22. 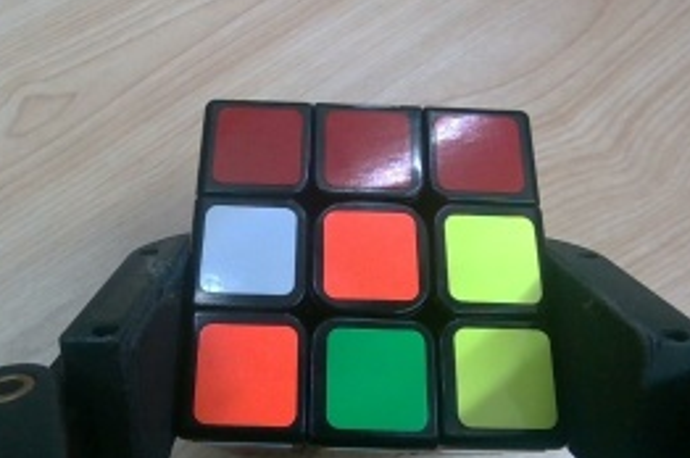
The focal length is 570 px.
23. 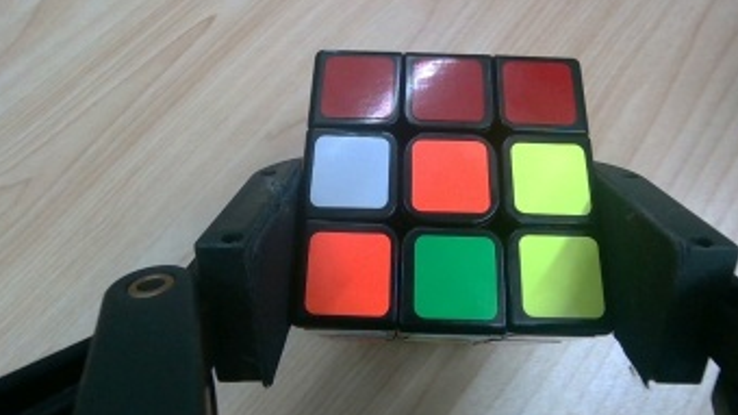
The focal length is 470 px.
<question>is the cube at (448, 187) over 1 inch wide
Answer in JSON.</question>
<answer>{"value": true}</answer>
